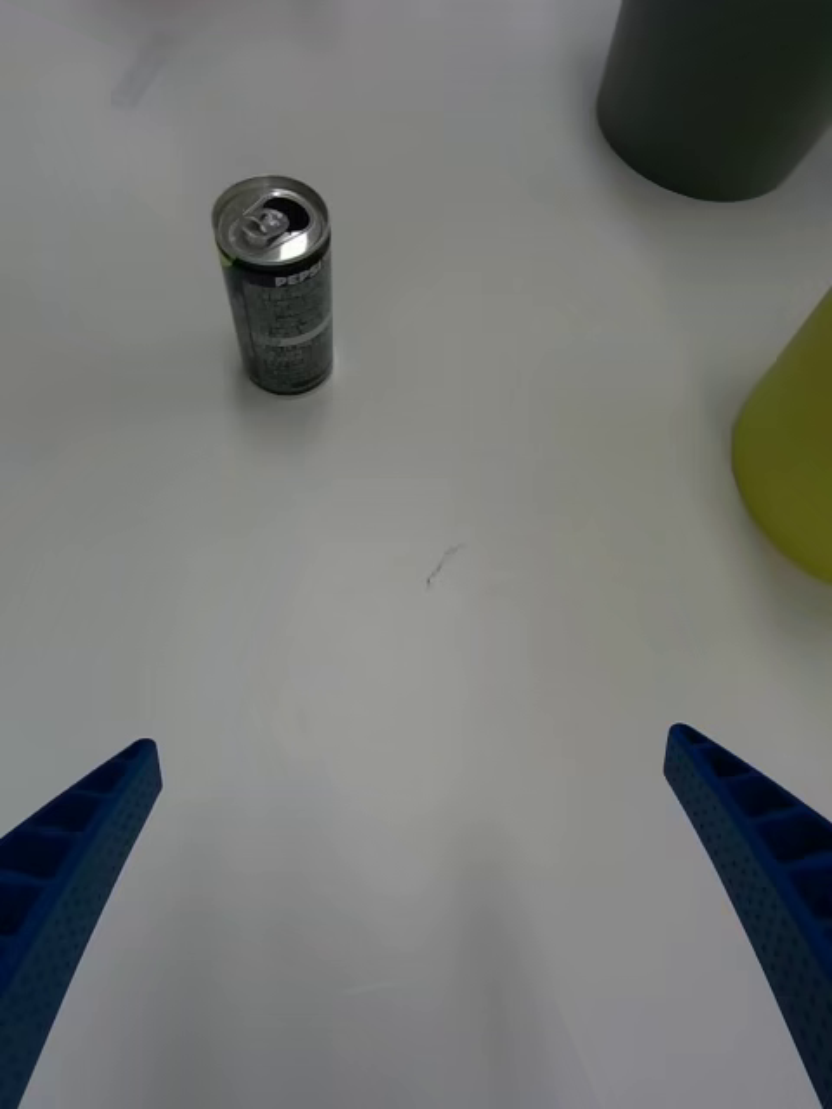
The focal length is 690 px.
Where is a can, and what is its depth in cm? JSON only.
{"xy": [276, 260], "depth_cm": 29.3}
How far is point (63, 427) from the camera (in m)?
0.356
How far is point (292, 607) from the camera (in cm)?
34.2
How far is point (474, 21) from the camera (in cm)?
51.9
